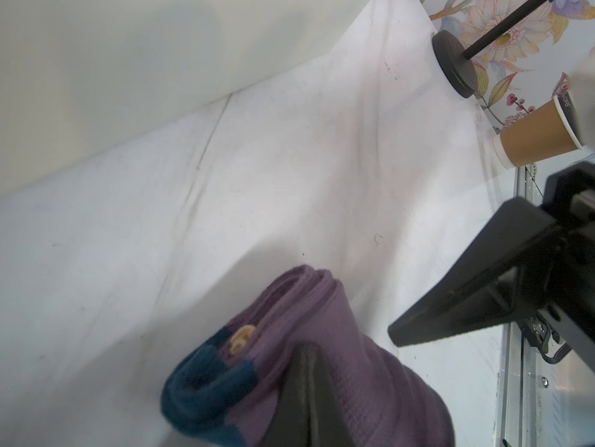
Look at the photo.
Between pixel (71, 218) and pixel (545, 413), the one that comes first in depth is pixel (71, 218).
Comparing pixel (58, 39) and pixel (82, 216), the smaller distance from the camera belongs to pixel (58, 39).
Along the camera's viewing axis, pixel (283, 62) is 0.17 m out.
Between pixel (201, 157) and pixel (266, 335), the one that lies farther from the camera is pixel (201, 157).
